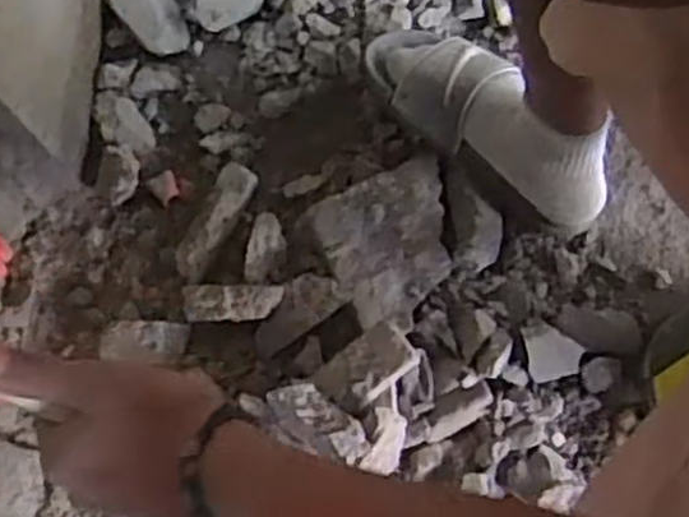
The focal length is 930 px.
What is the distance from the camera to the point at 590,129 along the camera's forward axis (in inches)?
29.32

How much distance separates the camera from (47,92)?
2.726 ft

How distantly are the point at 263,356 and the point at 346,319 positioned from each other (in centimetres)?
8.1

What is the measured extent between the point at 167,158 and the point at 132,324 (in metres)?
0.180

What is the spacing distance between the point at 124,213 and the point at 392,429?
1.141 ft

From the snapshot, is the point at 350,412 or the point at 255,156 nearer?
the point at 350,412

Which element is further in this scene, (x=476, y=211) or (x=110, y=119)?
(x=110, y=119)

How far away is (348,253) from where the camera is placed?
2.754 feet

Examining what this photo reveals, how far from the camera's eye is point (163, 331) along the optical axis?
0.844 meters

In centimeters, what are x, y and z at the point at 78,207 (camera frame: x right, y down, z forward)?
(-26.0, -5.0, 92.1)

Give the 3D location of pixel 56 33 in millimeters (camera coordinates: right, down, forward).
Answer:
(-259, -202, 845)

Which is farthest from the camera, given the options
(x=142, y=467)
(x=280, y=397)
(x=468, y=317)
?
(x=468, y=317)

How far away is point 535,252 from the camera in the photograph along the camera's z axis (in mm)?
853

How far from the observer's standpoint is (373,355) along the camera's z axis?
784mm

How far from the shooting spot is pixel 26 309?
0.873m

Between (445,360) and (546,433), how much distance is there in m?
0.106

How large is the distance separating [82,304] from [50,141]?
15.3 centimetres

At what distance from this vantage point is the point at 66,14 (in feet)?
2.839

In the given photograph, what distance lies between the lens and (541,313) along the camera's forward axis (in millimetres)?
828

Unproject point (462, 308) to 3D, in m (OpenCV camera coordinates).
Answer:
(0.106, 0.045, 0.830)

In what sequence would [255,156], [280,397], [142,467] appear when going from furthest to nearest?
[255,156] > [280,397] > [142,467]

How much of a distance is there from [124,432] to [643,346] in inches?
20.91

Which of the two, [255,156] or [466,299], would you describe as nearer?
[466,299]
